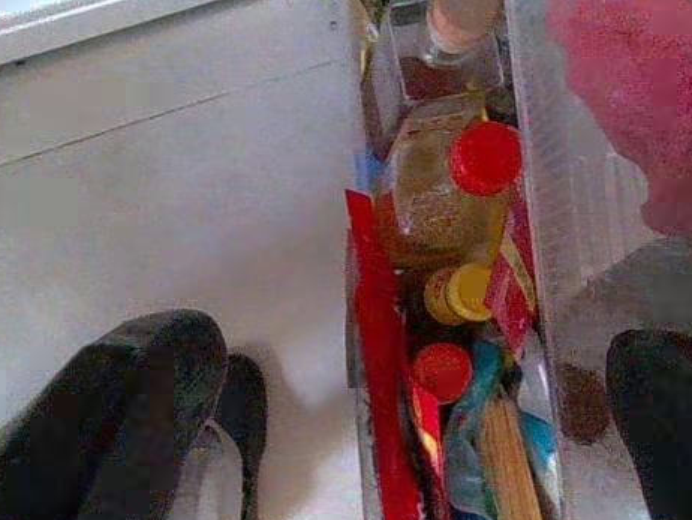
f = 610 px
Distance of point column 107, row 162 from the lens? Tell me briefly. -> Maybe 633 mm.
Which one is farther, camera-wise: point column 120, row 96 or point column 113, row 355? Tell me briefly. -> Point column 120, row 96 is the more distant one.
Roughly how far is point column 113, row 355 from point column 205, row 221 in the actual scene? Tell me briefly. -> Roughly 580 mm in a straight line.
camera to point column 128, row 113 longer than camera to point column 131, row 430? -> yes
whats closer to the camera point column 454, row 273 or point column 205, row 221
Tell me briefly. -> The closer one is point column 454, row 273.
